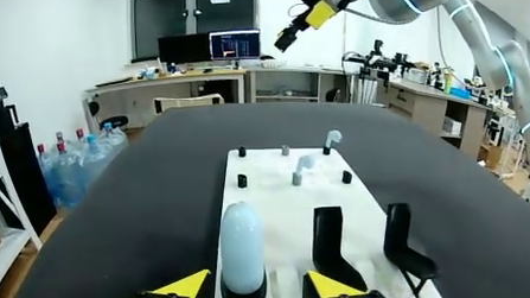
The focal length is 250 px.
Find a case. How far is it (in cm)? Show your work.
Position in the image: (242, 243)
Edges: (242, 202), (242, 295)
Size in the image = 295 - 202 = 93 px
Actual size ≈ 5.1 cm
Distance = focal length * actual size / size in the image = 250 * 5.1 / 93 = 13.7 cm
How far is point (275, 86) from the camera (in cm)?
256.3
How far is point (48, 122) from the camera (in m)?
1.499
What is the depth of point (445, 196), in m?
0.253
